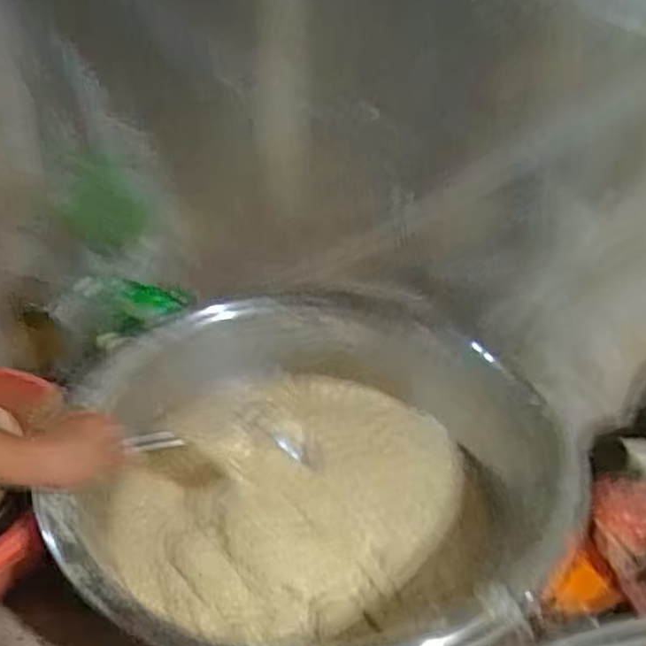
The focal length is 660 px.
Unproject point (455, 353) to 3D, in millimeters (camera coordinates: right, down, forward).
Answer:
(182, 51, 965)

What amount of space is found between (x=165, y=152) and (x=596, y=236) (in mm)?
604

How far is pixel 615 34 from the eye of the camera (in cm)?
79.7

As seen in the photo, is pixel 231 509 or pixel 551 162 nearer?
pixel 231 509

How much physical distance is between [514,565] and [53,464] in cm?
46.5

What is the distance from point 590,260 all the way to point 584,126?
0.162m

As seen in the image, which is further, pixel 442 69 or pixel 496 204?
pixel 496 204

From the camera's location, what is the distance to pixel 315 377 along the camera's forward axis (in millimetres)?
1009

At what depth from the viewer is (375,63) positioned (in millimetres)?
942

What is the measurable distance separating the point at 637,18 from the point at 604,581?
610mm

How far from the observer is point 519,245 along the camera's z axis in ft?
3.066

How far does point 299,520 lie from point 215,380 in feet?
0.964

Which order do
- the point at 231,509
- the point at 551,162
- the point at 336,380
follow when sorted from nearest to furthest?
the point at 231,509
the point at 551,162
the point at 336,380

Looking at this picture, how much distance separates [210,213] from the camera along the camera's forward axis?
3.447ft

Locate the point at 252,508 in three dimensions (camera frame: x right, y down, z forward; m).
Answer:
(-0.090, 0.235, 0.795)

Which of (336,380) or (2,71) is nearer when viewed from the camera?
(2,71)

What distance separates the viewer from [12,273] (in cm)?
103.0

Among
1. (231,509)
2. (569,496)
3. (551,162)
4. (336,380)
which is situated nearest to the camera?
(569,496)

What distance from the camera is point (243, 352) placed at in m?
0.990

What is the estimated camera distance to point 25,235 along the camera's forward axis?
102.6cm

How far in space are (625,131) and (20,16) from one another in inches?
28.40

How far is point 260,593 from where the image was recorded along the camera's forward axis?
2.358 ft

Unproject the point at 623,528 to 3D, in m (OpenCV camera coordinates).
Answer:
(0.352, 0.249, 0.798)
